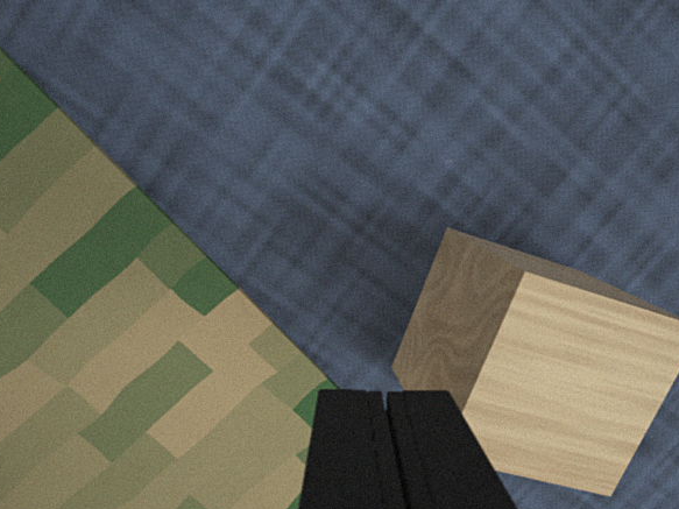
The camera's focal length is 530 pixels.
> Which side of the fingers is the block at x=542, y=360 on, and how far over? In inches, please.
1.3in right, more or less.
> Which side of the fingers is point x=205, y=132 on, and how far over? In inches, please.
1.5in left, more or less.
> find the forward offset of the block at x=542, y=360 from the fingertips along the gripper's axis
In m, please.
The block at x=542, y=360 is 0.019m ahead.
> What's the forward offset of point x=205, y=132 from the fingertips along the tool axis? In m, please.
Approx. 0.052m.
